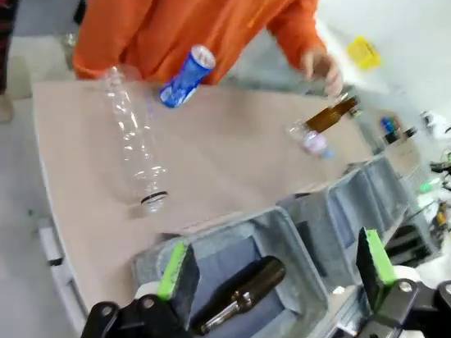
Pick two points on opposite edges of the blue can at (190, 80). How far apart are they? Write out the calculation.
True size ≈ 4.4 cm
Edge pixels: (178, 71), (198, 86)
Size in pixels = √((198 - 178)² + (86 - 71)²) = 25 px
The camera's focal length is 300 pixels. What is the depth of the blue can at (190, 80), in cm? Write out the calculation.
Depth = focal length · true size / size in pixels = 300 · 4.4 / 25 = 52.8 cm
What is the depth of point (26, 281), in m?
0.806
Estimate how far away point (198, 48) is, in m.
0.494
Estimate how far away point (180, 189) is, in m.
0.492
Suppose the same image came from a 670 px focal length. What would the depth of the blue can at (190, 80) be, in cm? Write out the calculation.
Depth = focal length · true size / size in pixels = 670 · 4.4 / 25 = 117.9 cm
